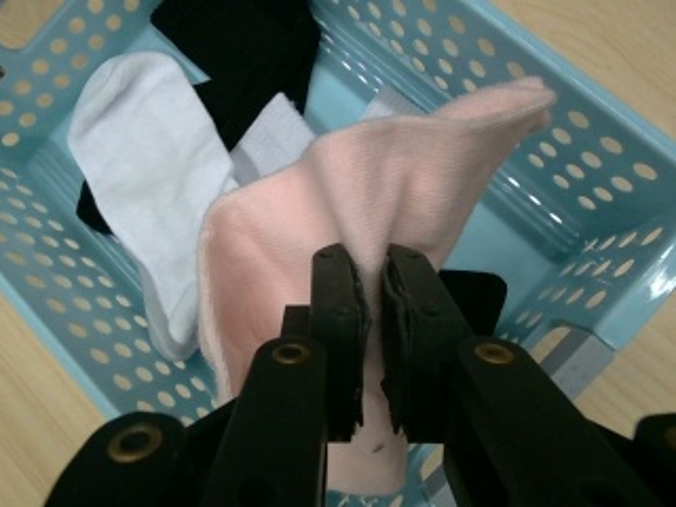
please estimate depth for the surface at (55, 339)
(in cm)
About 17.7 cm.
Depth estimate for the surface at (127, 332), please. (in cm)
22.0 cm or so.
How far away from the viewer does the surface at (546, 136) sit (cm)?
About 19.9 cm from the camera.
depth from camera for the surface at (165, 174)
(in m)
0.250 m.
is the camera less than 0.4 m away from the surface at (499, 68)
yep
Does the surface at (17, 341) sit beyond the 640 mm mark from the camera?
nope
